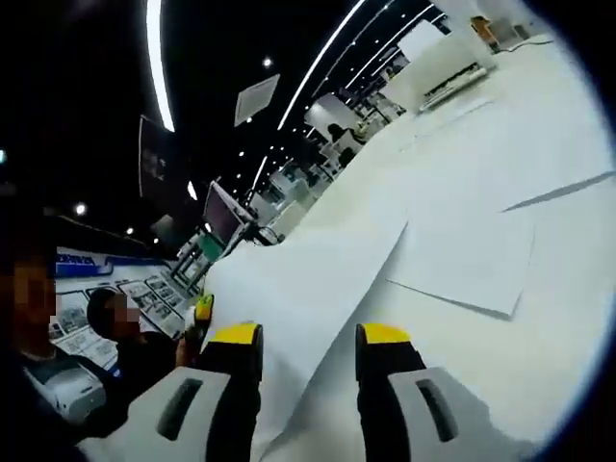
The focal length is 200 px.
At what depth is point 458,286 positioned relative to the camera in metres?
0.091

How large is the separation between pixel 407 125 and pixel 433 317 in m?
0.643

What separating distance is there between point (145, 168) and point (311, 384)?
1143 mm

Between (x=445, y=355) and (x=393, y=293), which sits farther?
(x=393, y=293)

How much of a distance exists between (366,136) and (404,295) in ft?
11.486

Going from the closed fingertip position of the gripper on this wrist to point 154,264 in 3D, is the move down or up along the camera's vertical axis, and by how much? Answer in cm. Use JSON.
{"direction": "down", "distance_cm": 69.2}

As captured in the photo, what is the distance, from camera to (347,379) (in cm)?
10.3

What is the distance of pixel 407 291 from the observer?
125 millimetres

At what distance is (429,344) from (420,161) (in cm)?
27.5

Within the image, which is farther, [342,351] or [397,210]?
[397,210]

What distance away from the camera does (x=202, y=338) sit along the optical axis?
26.3cm

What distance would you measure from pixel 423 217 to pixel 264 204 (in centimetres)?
412.5

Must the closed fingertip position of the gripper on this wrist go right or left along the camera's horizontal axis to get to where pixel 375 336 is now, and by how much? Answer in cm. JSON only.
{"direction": "right", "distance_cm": 2.1}

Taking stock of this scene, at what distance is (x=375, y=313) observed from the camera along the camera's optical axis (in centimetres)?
13.4

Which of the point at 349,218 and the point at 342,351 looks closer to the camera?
the point at 342,351

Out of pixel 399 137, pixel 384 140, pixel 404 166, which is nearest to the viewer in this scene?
pixel 404 166

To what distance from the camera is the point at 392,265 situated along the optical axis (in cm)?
16.1

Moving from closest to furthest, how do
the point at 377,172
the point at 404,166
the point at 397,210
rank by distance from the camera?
the point at 397,210
the point at 404,166
the point at 377,172

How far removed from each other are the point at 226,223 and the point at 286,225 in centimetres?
127.3

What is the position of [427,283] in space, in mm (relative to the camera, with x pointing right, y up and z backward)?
(78, -33, -114)

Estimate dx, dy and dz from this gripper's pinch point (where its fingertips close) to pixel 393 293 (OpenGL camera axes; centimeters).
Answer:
(5.1, 1.1, -0.8)

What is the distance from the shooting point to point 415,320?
10.1 centimetres

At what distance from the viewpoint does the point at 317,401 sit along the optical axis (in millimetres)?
103

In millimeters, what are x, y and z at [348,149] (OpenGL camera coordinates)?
(458, 956, -2139)

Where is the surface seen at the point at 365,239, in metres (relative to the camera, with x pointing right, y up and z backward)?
(0.067, -0.007, -0.234)

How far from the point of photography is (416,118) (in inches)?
19.99

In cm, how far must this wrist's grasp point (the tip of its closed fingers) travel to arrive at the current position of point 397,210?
15.7
